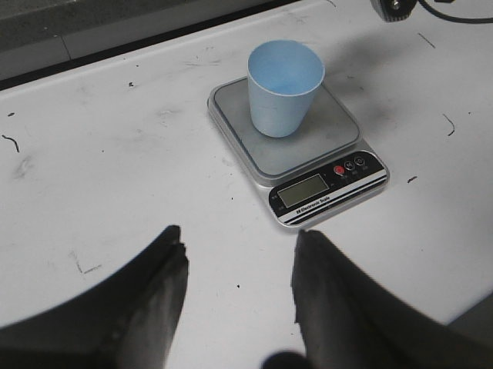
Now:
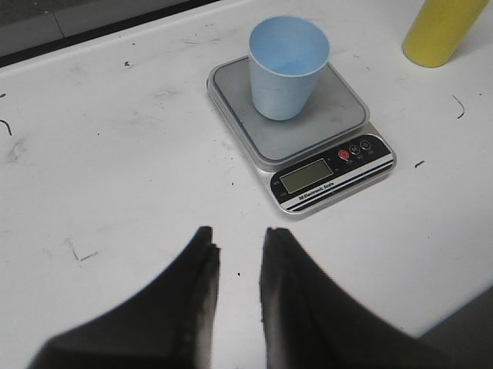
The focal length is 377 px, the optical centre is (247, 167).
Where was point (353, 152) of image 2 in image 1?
[348, 168]
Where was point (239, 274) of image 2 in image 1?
[238, 286]
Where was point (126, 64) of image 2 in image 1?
[130, 84]
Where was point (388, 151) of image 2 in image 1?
[382, 167]
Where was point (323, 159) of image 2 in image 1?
[319, 174]
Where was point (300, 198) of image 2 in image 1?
[298, 212]
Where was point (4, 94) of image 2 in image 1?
[12, 113]
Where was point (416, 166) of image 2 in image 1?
[409, 181]
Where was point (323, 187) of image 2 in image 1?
[319, 201]
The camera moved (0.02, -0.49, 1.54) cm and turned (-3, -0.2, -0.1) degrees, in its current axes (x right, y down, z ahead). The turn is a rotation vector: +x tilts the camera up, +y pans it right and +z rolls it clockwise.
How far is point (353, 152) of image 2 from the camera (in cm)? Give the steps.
Same point in image 1: (348, 168)
Lens distortion: small
With the camera's turn undone = (348, 168) rotated by (3, 0.2, 0.1) degrees = (350, 148)
Parallax in y = 148 - 152 = -4 px, too small to triangulate
Depth by eye ≈ 41.0 cm
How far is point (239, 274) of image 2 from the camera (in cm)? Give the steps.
Same point in image 1: (238, 286)
Lens distortion: small
With the camera's turn undone = (238, 286) rotated by (3, 0.2, 0.1) degrees = (239, 265)
Parallax in y = 265 - 274 = -9 px, too small to triangulate
Depth by eye ≈ 36.1 cm
